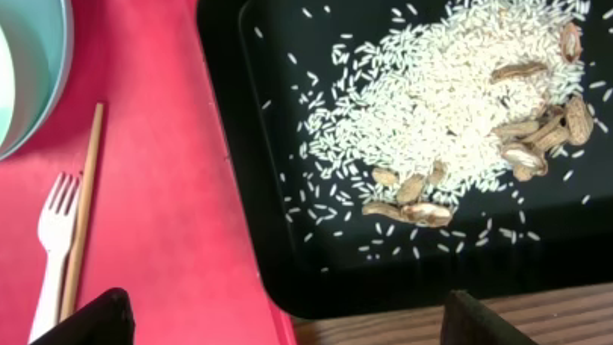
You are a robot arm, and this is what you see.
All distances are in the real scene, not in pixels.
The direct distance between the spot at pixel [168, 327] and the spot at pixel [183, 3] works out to 205 mm.
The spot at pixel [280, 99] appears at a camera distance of 278 mm.
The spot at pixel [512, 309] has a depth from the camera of 283 mm.
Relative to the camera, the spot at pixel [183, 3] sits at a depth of 276 mm.
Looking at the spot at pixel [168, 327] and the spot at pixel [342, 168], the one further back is the spot at pixel [168, 327].
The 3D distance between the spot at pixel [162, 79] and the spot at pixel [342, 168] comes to 120 mm.
